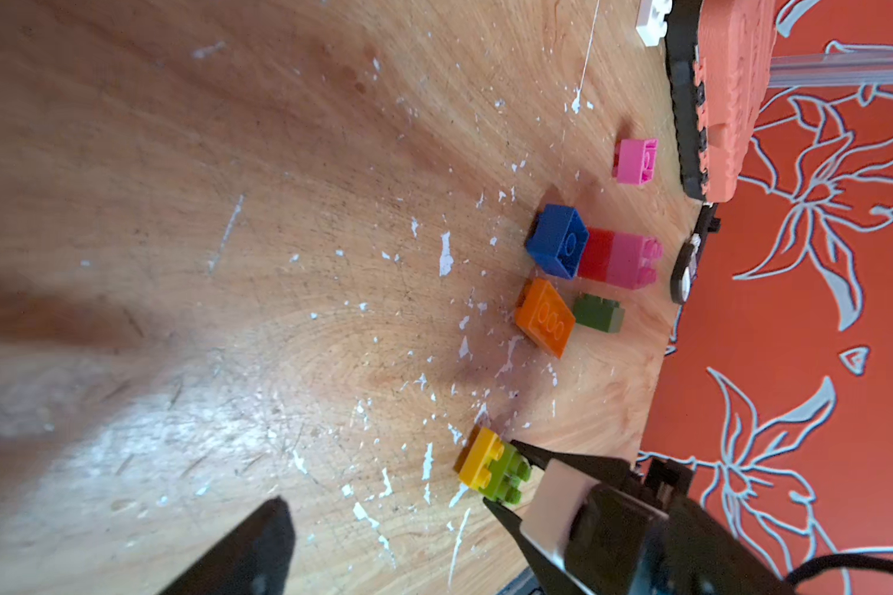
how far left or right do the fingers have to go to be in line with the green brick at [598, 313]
9.5 cm to the right

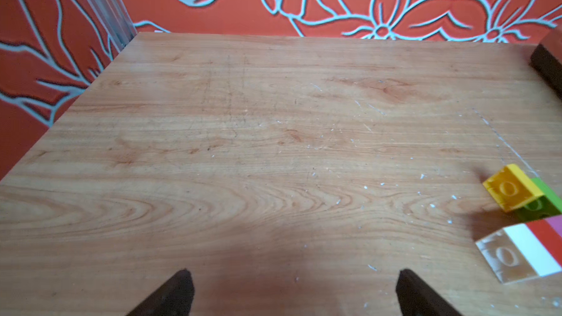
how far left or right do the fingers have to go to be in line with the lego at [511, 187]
20.0 cm to the right

